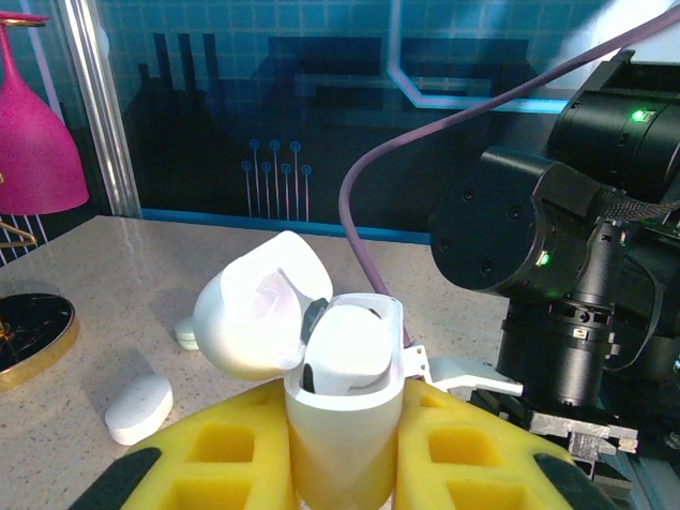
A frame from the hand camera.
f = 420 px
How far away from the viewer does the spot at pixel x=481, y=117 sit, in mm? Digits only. 619
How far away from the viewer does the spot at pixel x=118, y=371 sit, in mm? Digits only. 407
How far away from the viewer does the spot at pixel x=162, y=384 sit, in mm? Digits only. 358
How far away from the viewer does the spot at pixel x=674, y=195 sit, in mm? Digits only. 204
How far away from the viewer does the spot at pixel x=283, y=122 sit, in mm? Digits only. 687
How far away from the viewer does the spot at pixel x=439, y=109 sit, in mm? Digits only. 628
